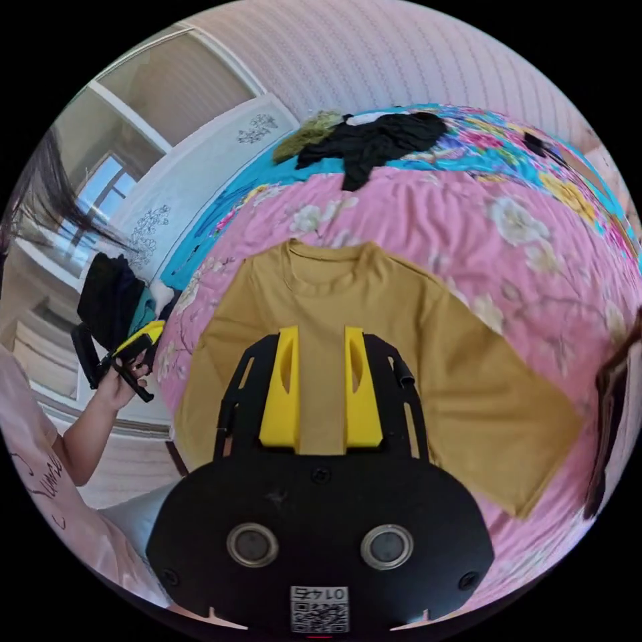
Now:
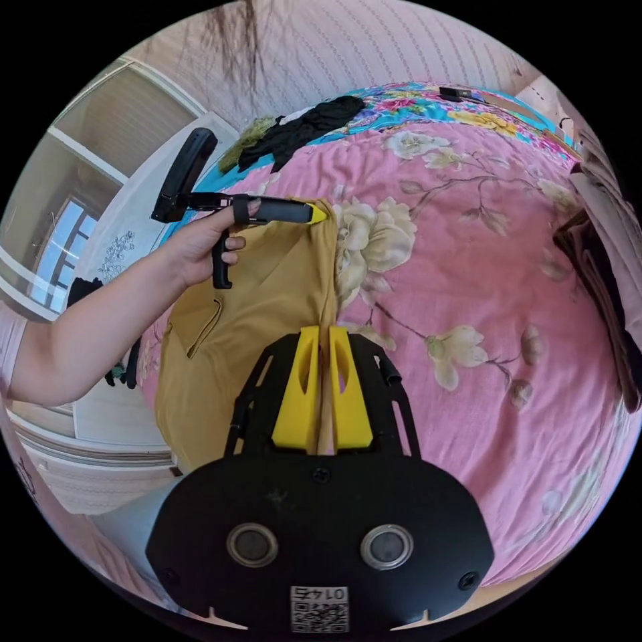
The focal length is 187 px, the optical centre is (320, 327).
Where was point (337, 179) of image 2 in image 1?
[433, 241]
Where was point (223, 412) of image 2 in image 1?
hidden
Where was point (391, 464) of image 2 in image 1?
on the gripper
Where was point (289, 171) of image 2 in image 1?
[369, 199]
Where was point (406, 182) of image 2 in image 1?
[509, 283]
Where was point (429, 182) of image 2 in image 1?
[527, 291]
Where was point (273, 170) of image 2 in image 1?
[345, 187]
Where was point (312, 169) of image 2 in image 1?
[400, 210]
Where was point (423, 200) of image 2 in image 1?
[518, 313]
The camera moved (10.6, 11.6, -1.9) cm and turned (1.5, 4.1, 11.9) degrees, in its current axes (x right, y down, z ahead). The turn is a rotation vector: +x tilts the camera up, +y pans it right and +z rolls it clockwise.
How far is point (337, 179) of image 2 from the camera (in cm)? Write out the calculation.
In image 1: (433, 241)
Lens distortion: too large to triangulate
Depth ≈ 30.5 cm
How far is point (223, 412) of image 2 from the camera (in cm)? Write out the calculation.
In image 1: hidden, so can't triangulate
Depth ≈ 26.5 cm
